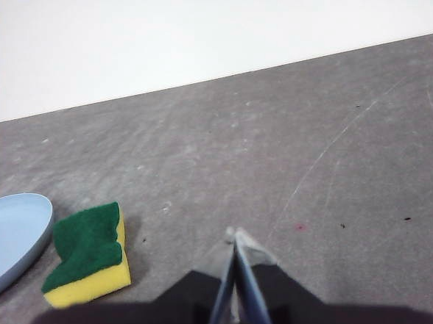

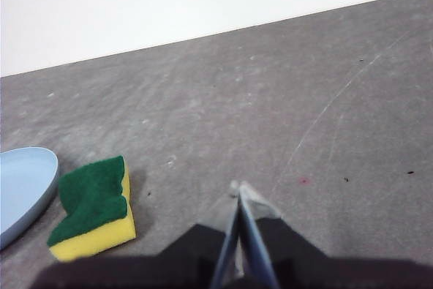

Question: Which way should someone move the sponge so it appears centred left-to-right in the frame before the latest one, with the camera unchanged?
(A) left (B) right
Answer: (B)

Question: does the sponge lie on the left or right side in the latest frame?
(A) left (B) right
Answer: (A)

